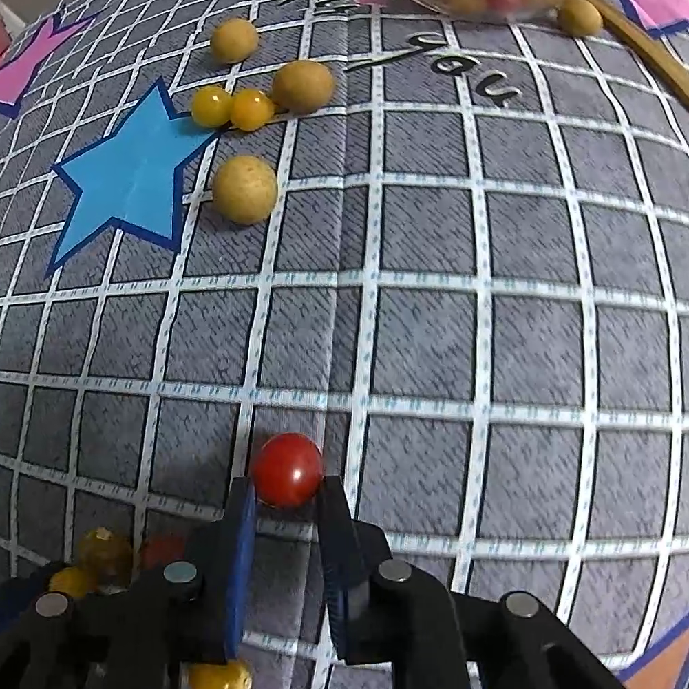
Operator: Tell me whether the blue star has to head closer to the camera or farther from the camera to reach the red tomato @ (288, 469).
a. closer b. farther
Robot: a. closer
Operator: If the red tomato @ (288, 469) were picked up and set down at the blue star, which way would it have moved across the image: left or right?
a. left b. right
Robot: a. left
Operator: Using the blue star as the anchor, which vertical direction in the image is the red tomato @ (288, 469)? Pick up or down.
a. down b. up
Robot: a. down
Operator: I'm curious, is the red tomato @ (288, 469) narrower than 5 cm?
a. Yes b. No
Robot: a. Yes
